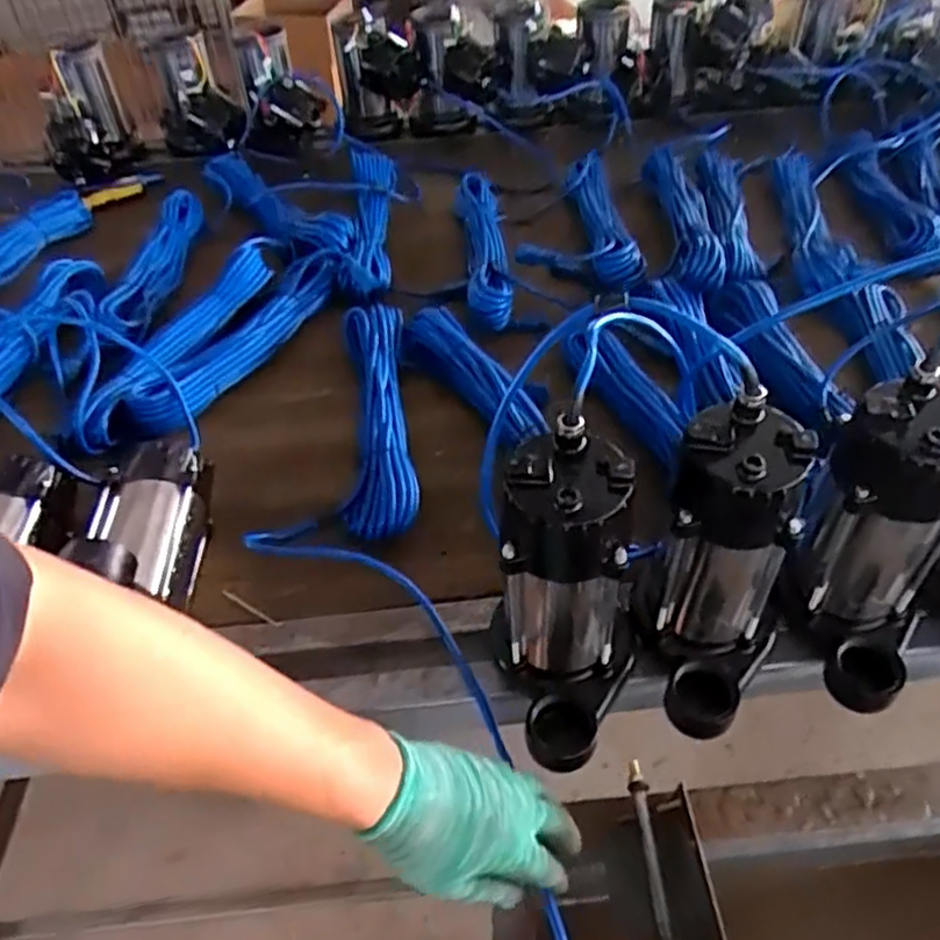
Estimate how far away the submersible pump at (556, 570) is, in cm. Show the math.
Edges: (565, 411), (560, 772)
True span ≈ 26.9 cm
Span in pixels = √((565 - 560)² + (772 - 411)²) = 361 px
Focal length ≈ 780 px
Depth = focal length · true span / span in pixels = 780 · 26.9 / 361 = 58.1 cm
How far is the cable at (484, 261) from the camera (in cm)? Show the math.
Edges: (474, 171), (496, 332)
True span ≈ 22.9 cm
Span in pixels = √((496 - 474)² + (332 - 171)²) = 162 px
Depth = focal length · true span / span in pixels = 780 · 22.9 / 162 = 110.3 cm
